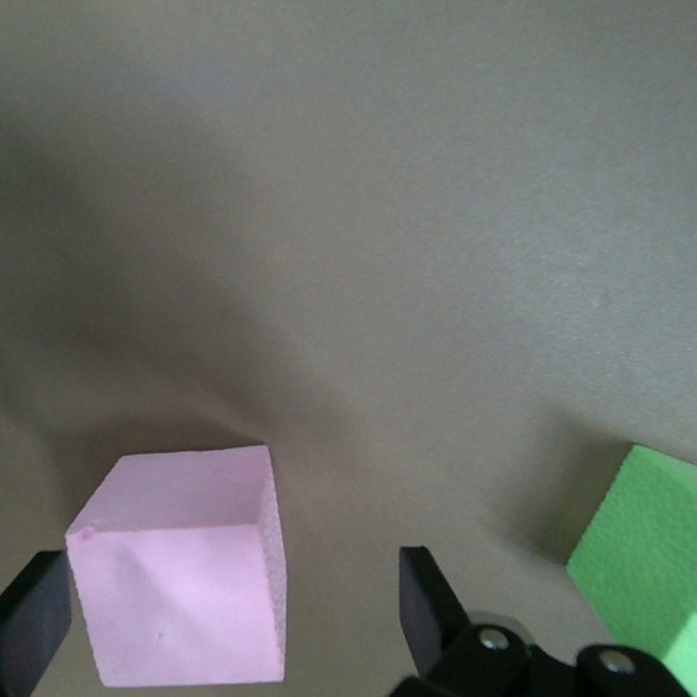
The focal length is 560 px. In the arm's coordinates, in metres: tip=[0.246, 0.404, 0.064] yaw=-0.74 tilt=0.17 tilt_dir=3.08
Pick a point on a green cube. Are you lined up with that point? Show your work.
Green cube: pixel (659, 567)
Going straight down, the gripper lands at: (239, 539)
Offset right in the picture: about 0.132 m
Offset up in the picture: about -0.014 m
Picture right, in the arm's axes = (cos(yaw), sin(yaw)) = (cos(-0.74), sin(-0.74)) = (0.738, -0.674)
Picture up, in the arm's axes = (-sin(yaw), cos(yaw)) = (0.674, 0.738)
Move = offset right * picture right + offset up * picture up = 0.132 * (0.738, -0.674) + (-0.014) * (0.674, 0.738) = (0.088, -0.099) m
Goal = tip + move = (0.246, 0.404) + (0.088, -0.099) = (0.334, 0.305) m
Distance to move = sqrt(0.088^2 + (-0.099)^2) = 0.132 m
Lined up (within 0.02 m)? 0.132 >= 0.02, so no
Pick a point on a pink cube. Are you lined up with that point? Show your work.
Pink cube: pixel (186, 567)
Going straight down, the gripper lands at: (239, 539)
Offset right in the picture: about -0.017 m
Offset up in the picture: about -0.011 m
Picture right, in the arm's axes = (cos(yaw), sin(yaw)) = (cos(-0.74), sin(-0.74)) = (0.738, -0.674)
Picture up, in the arm's axes = (-sin(yaw), cos(yaw)) = (0.674, 0.738)
Move = offset right * picture right + offset up * picture up = -0.017 * (0.738, -0.674) + (-0.011) * (0.674, 0.738) = (-0.020, 0.003) m
Goal = tip + move = (0.246, 0.404) + (-0.020, 0.003) = (0.226, 0.407) m
Distance to move = sqrt((-0.020)^2 + 0.003^2) = 0.02022 m
Lined up (within 0.02 m)? 0.02022 >= 0.02, so no
